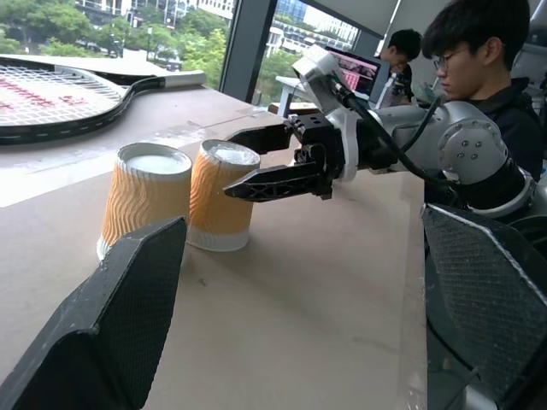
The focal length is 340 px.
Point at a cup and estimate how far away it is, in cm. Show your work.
Pixel: (219, 217)
Endpoints: (213, 251), (230, 142)
Apparent size = √((230 − 213)² + (251 − 142)²) = 110 px
Actual size ≈ 9.9 cm
Distance from the camera = focal length × actual size ÷ apparent size = 340 × 9.9 ÷ 110 = 30.6 cm
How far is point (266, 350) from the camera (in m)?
0.219
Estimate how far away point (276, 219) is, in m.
0.376
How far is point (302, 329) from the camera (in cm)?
24.5
